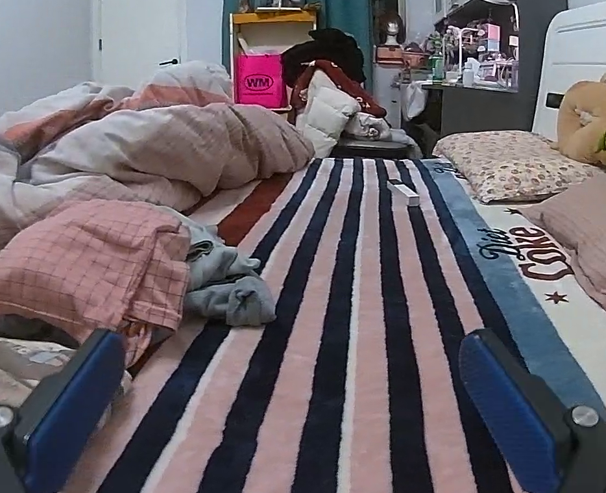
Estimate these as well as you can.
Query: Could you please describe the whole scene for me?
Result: The photo shows a bedroom with a bed covered in a striped blanket, with a bunched duvet and some clothes on the left and pillows on the right. In the background there is a pile of clothes, a bright pink bag and a cluttered desk. Two blue-padded gripper fingers are visible at the bottom corners.
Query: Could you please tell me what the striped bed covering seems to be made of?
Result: Soft, plush fabric
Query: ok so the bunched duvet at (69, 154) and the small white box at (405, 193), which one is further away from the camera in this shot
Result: The small white box
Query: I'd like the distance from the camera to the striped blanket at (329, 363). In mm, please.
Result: 405 mm
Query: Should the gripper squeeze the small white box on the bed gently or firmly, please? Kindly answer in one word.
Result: Gently
